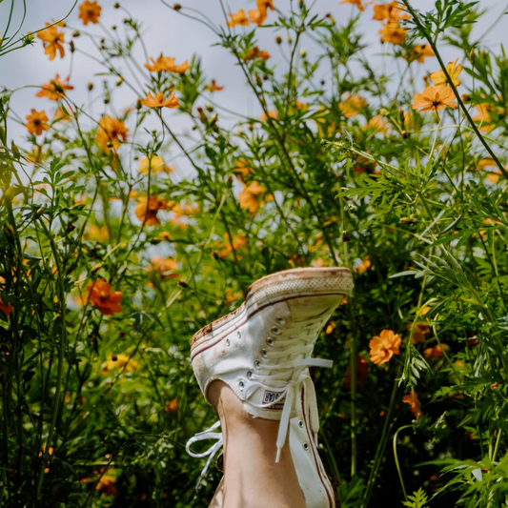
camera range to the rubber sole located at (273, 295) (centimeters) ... 111.6
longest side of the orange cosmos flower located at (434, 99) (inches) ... 2.3
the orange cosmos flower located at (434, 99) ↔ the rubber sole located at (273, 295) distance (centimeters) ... 37.0
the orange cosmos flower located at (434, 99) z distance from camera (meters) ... 1.261
